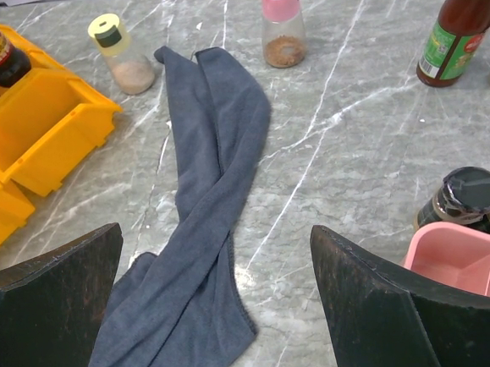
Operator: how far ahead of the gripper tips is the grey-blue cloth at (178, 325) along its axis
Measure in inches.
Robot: about 1.5 inches
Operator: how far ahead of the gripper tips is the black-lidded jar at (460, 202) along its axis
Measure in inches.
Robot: about 3.2 inches
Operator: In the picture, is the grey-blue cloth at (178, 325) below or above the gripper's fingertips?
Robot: below
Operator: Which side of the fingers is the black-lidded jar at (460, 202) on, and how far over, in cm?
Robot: 19.1 centimetres to the right
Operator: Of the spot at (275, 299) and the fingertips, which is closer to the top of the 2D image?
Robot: the fingertips
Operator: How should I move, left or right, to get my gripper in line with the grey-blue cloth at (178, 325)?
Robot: left
